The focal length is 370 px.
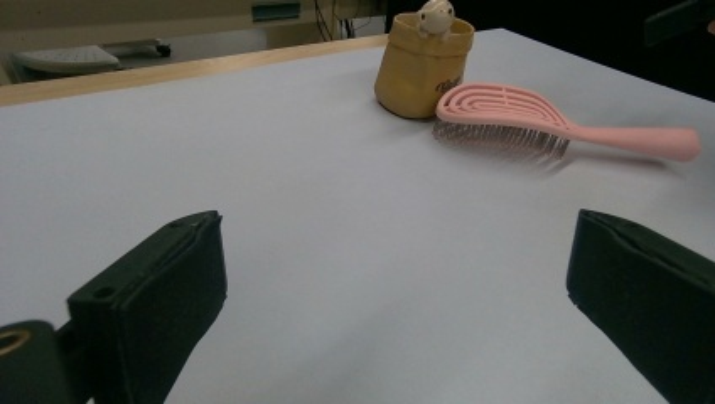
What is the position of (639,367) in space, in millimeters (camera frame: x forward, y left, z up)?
(74, -58, -34)

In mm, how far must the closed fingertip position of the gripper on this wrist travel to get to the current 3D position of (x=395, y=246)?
109

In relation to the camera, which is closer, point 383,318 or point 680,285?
point 680,285

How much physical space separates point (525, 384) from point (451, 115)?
0.691 ft

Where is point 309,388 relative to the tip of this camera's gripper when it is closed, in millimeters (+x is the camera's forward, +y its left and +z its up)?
(39, 30, -70)

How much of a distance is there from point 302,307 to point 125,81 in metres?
0.319

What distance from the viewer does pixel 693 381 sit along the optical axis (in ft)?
0.212

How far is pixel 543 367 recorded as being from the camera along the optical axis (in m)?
0.170

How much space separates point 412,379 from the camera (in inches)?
6.28

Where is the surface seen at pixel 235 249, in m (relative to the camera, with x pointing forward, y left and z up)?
(0.204, 0.069, -0.027)

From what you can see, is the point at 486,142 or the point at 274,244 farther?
the point at 486,142

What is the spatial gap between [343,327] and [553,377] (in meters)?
0.100

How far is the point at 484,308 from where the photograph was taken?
0.192 meters

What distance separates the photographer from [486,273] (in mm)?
212

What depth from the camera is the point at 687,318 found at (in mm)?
64

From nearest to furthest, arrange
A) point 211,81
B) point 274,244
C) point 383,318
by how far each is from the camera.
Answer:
point 383,318, point 274,244, point 211,81

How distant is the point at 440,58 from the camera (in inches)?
12.20

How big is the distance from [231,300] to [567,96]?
1.460 feet

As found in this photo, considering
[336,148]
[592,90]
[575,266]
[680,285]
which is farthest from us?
[592,90]

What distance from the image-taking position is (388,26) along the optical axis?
1.544 meters

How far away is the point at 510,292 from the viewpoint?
203 mm

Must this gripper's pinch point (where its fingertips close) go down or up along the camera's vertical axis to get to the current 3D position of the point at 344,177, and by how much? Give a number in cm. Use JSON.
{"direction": "up", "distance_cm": 2.5}

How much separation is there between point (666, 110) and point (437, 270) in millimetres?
424

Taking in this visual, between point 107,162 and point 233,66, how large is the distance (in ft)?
0.769

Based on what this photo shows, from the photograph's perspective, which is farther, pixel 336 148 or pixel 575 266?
pixel 336 148

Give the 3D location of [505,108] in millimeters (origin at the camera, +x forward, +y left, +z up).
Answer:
(315, -127, 81)

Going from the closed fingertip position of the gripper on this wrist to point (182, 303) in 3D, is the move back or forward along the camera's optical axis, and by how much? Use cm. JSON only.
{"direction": "back", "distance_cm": 4.5}
